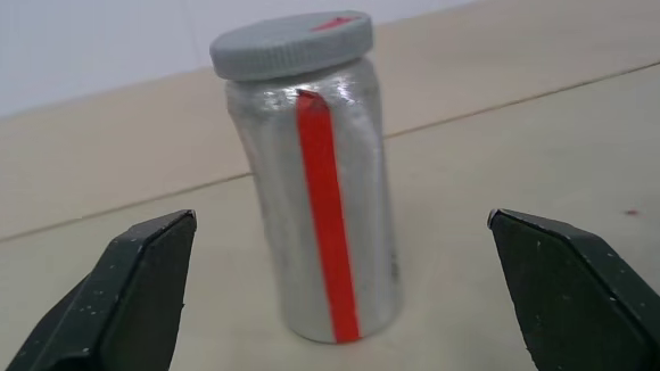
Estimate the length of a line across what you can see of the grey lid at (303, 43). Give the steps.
Physical size ≈ 5.2 cm
Edge pixels: (212, 59), (373, 32)
Size in the image = √((373 - 212)² + (59 - 32)²) = 163 px
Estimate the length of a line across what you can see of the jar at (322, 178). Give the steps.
Physical size ≈ 4.6 cm
Edge pixels: (256, 186), (385, 171)
Size in the image = √((385 - 256)² + (186 - 171)²) = 130 px
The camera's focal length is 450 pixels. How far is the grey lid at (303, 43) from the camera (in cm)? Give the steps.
Depth = focal length · physical size / size in the image = 450 · 5.2 / 163 = 14.4 cm
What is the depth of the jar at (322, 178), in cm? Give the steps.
Depth = focal length · physical size / size in the image = 450 · 4.6 / 130 = 15.9 cm
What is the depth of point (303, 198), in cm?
15.2
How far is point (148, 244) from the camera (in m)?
0.076
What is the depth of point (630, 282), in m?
0.067
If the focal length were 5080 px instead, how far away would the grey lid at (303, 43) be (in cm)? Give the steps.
Depth = focal length · physical size / size in the image = 5080 · 5.2 / 163 = 162.1 cm
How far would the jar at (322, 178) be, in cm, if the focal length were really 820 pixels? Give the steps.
Depth = focal length · physical size / size in the image = 820 · 4.6 / 130 = 29.0 cm
